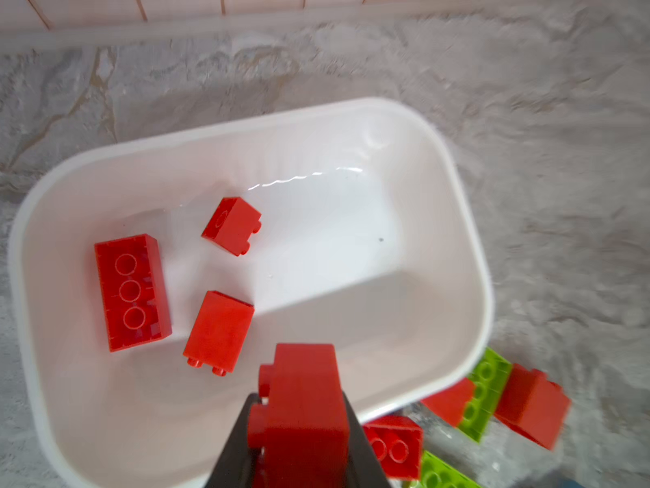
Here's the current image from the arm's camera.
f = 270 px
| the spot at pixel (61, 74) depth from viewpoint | 0.19 m. |
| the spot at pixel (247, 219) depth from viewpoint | 0.18 m. |
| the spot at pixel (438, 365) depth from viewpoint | 0.17 m. |
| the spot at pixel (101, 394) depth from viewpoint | 0.14 m. |
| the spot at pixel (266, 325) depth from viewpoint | 0.20 m. |
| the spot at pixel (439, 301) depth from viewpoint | 0.20 m. |
